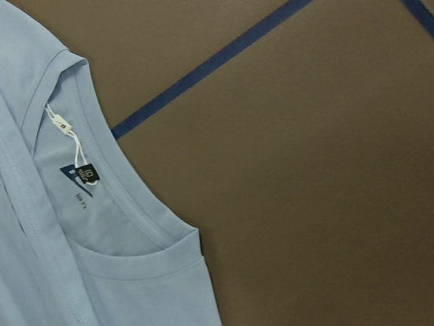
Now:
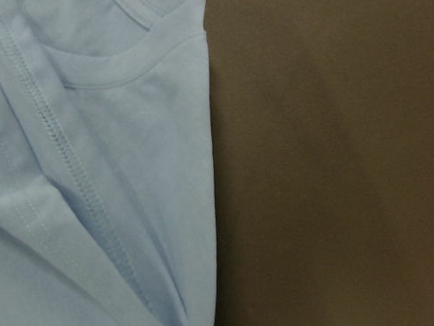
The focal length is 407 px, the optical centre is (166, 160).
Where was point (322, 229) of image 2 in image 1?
out of view
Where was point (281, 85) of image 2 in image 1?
[289, 324]
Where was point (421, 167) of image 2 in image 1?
out of view
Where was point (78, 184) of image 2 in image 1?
out of view
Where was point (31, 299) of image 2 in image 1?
out of view
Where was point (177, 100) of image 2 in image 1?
out of view
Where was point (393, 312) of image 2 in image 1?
out of view
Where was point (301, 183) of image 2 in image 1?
out of view
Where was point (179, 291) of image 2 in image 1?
out of view
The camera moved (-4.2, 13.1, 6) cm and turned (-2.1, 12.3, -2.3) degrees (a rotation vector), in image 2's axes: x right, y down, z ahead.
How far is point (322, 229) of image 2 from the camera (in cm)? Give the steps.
Same point in image 1: out of view, so can't triangulate
Estimated depth ≈ 19.6 cm
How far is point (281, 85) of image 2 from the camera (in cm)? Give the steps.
Same point in image 1: (289, 324)
Lens distortion: small
Corrected for the turn = (289, 324) rotated by (2.1, -12.3, 2.3) degrees = (191, 304)
Parallax in y = 304 − 85 = 219 px
Pixels from centre = 304 − 160 = 144 px
Depth = (focal length × move down − pixels from centre × move ahead) / parallax = (407 × 13.1 − 144 × 6) / 219 = (5331.7 − 864) / 219 = 4467.7 / 219 = 20.4 cm
